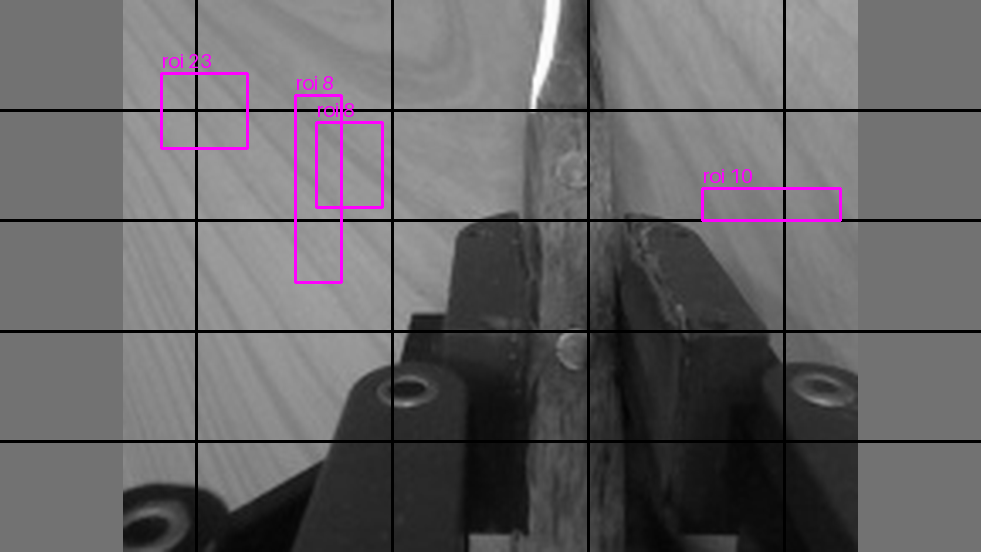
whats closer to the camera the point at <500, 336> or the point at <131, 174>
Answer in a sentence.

Looking at the point at <500, 336> and the point at <131, 174>, the camera sits closer to the point at <500, 336>.

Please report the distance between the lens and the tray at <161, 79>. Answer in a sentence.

The tray at <161, 79> has a depth from the camera of 15.2 cm.

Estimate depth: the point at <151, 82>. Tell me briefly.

The depth at the point at <151, 82> is 15.3 cm.

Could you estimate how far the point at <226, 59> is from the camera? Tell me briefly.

The point at <226, 59> sits 14.9 cm from the camera.

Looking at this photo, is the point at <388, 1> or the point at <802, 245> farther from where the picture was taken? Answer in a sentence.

Out of the point at <388, 1> and the point at <802, 245>, the one further from the camera is the point at <388, 1>.

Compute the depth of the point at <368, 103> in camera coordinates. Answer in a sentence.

The point at <368, 103> lies at roughly 13.6 cm from the camera.

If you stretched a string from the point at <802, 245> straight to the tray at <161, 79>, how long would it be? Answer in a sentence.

A straight line from the point at <802, 245> to the tray at <161, 79> would be 12.8 cm long.

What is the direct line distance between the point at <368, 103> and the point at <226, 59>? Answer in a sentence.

The actual distance between the point at <368, 103> and the point at <226, 59> is close to 3.6 cm.

